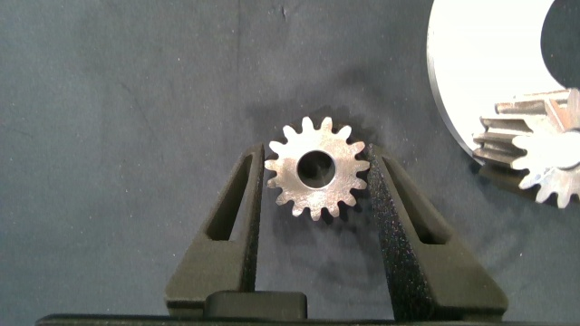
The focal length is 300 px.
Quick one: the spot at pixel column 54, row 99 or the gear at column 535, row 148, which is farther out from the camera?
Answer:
The spot at pixel column 54, row 99
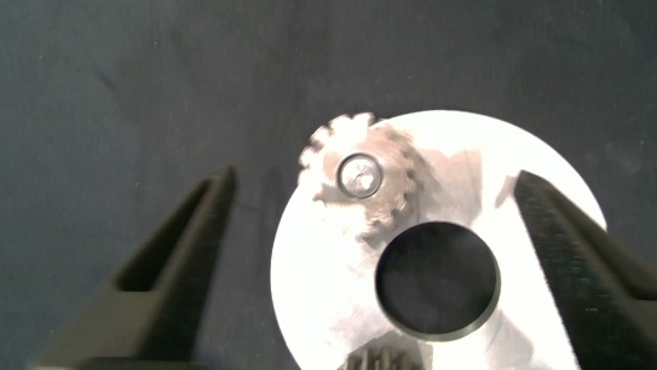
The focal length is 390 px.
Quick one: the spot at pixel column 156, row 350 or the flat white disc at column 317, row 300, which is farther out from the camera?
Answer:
The flat white disc at column 317, row 300
